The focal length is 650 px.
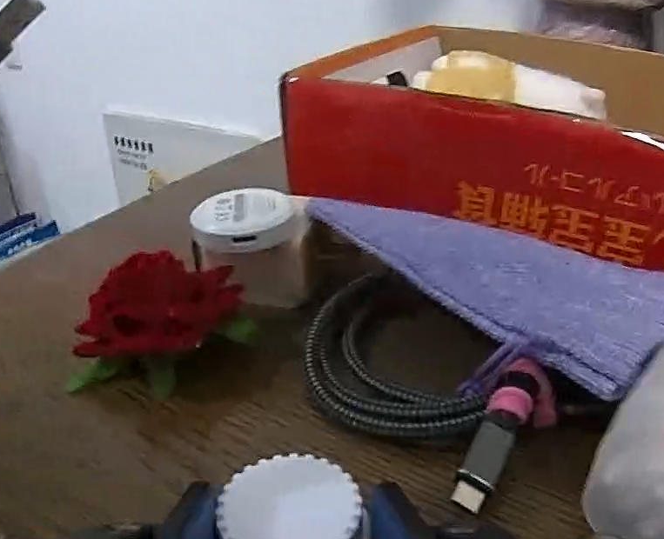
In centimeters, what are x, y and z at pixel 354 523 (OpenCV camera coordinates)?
(0.5, 5.3, 12.8)

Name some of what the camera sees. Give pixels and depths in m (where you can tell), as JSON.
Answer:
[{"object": "braided cable", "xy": [378, 389]}, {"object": "white ridged cap", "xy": [290, 523], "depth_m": 0.128}, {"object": "wooden table", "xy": [15, 415], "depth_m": 0.207}]

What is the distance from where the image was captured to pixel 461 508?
0.166 meters

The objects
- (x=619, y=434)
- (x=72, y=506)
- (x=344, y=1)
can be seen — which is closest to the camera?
(x=619, y=434)

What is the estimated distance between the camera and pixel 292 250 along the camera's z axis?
0.240m

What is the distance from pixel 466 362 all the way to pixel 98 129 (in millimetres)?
1161

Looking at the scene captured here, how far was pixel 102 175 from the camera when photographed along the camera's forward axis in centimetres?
127.6

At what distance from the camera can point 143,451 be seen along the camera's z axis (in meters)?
0.190

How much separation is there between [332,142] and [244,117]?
0.685 metres

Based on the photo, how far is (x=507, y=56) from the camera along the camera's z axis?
447mm

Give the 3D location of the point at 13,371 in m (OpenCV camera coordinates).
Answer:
(-0.124, 0.038, 0.229)

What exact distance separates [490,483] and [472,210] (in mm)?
146

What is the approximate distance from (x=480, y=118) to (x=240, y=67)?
0.718m

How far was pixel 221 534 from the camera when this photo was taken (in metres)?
0.126

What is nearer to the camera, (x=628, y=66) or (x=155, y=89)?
(x=628, y=66)

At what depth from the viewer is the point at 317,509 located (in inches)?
5.15

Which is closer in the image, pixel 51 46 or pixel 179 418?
pixel 179 418

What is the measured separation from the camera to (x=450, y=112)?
259 mm
